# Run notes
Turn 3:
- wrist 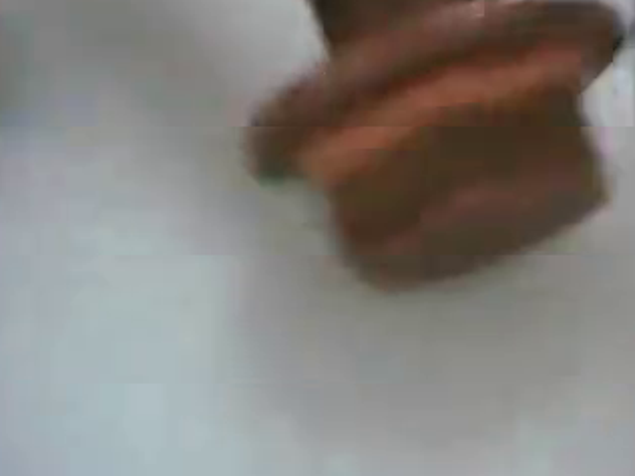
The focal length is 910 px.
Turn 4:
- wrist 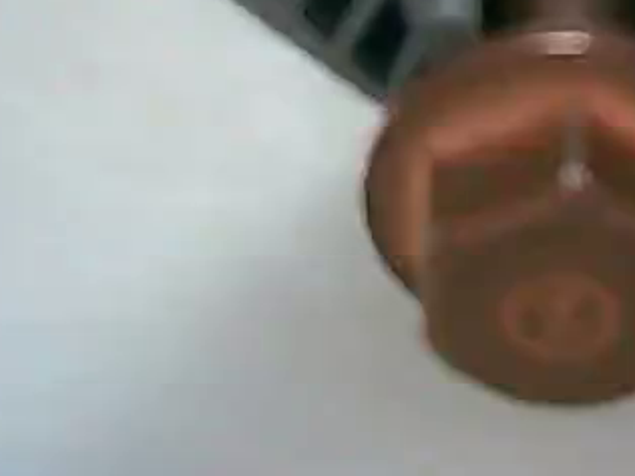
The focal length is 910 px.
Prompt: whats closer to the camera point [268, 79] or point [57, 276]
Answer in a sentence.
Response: It looks like point [268, 79] is nearer.

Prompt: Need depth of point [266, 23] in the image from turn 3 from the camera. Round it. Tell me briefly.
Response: 5 in from the camera.

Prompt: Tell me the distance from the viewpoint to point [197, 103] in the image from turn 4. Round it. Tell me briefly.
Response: Around 5 in.

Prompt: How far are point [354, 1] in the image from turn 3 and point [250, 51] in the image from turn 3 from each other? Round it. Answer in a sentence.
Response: It comes to 2 in.

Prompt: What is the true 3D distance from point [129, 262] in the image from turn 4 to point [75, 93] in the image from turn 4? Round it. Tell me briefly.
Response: Close to 1 in.

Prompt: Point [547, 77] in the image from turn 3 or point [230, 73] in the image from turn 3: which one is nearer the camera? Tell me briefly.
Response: point [547, 77] in the image from turn 3

